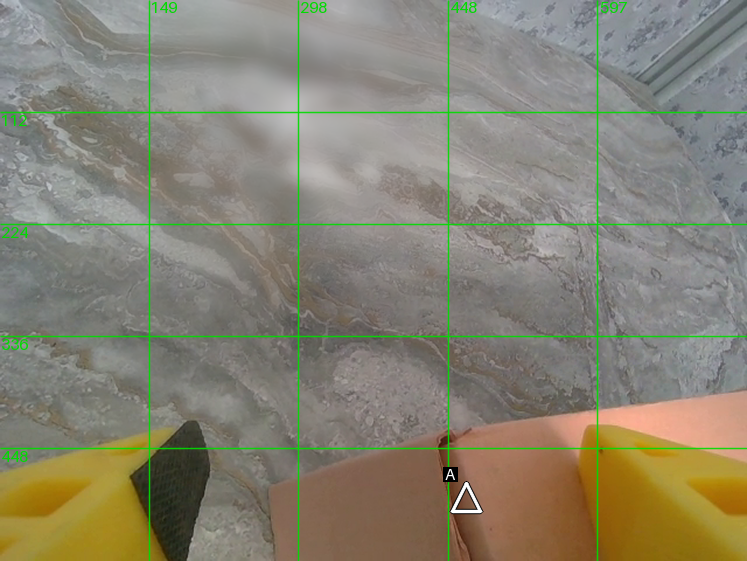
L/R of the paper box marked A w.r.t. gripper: right
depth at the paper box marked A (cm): 8
